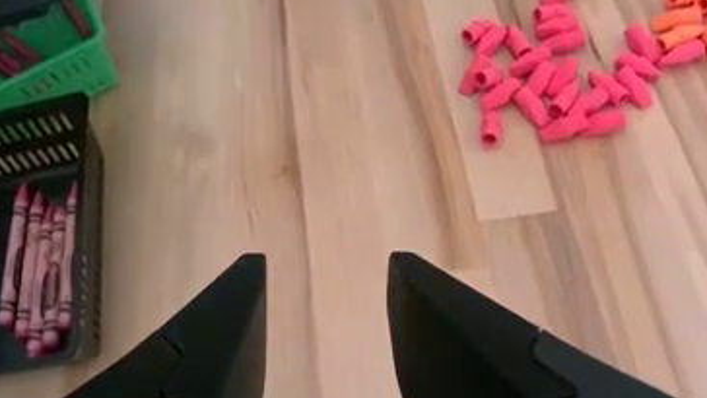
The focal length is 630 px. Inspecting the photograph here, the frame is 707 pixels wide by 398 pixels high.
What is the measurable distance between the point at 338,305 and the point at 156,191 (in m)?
0.13

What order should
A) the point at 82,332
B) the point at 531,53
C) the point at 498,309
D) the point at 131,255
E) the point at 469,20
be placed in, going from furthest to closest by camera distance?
the point at 469,20 → the point at 531,53 → the point at 131,255 → the point at 82,332 → the point at 498,309

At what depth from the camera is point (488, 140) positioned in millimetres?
371

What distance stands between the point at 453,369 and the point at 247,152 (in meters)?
0.32

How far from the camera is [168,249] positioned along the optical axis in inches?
14.07

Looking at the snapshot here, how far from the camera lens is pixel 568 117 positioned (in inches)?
14.40

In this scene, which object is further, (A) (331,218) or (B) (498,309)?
(A) (331,218)

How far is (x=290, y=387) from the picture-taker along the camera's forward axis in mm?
319

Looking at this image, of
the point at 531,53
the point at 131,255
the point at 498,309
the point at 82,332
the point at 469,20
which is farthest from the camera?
the point at 469,20

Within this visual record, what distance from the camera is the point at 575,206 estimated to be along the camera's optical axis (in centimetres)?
35.1

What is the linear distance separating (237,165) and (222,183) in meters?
0.01

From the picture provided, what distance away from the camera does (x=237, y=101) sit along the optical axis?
40.1cm

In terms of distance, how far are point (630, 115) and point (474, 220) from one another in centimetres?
10.9

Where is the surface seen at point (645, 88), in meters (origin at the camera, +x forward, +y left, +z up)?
(0.374, -0.162, 0.063)

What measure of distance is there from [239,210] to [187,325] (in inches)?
11.63

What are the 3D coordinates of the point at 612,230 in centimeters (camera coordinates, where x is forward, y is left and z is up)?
(34.4, -13.1, -1.5)

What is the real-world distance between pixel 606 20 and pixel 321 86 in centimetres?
17.9

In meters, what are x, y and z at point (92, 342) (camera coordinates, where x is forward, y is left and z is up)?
(0.319, 0.137, -0.076)

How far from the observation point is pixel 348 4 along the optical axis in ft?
1.41

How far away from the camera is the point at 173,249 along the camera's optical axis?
14.07 inches

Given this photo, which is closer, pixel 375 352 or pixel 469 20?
pixel 375 352

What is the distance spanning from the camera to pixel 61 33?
44.1 cm

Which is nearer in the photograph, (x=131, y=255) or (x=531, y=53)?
(x=131, y=255)
